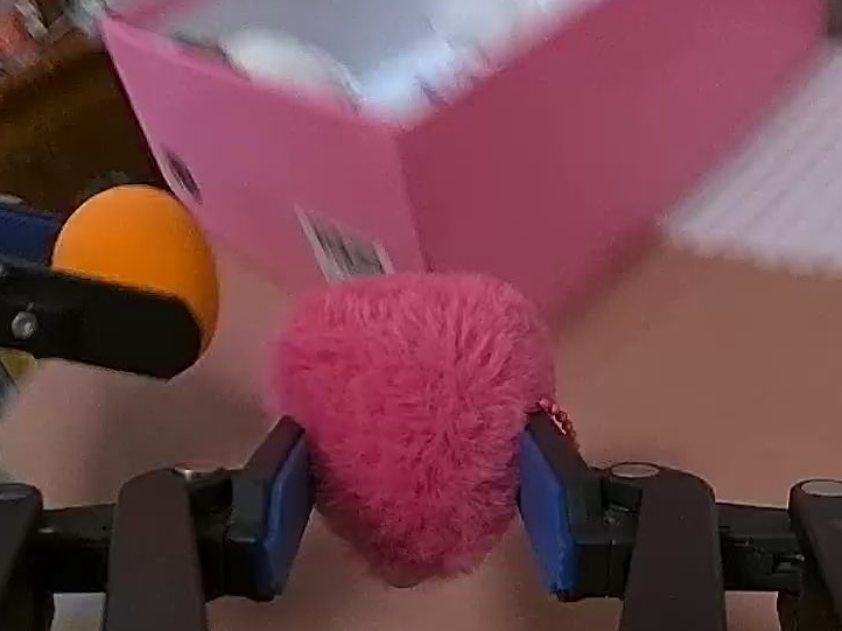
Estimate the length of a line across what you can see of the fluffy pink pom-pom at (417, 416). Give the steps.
Physical size: about 5.4 cm
Edges: (395, 274), (443, 578)
Apparent size = sqrt((443 - 395)^2 + (578 - 274)^2) = 308 px
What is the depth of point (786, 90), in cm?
38.8
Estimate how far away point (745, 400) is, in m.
0.258
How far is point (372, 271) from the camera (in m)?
0.277
